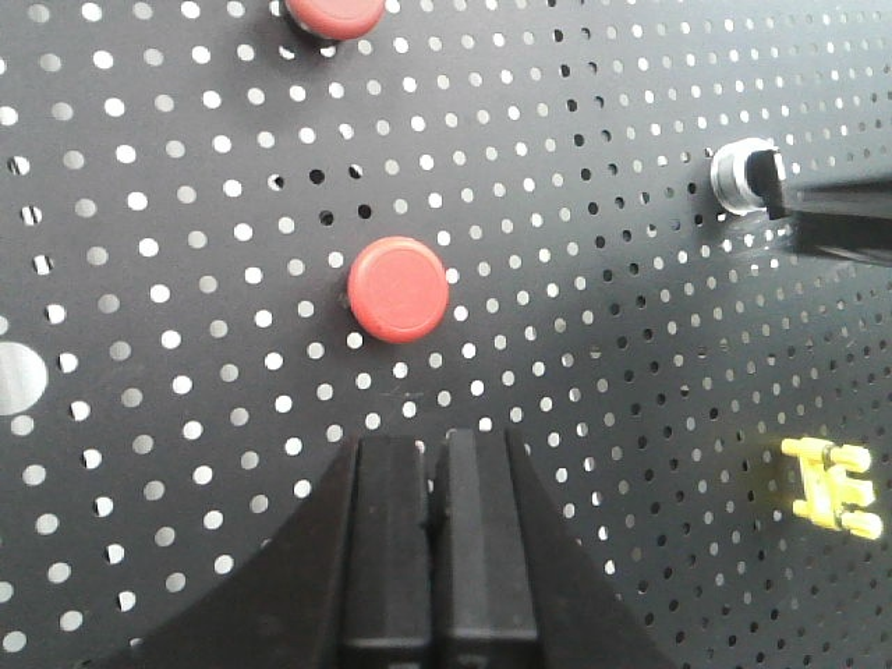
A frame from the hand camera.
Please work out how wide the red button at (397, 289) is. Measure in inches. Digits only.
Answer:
1.5
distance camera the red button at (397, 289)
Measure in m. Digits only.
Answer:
0.248
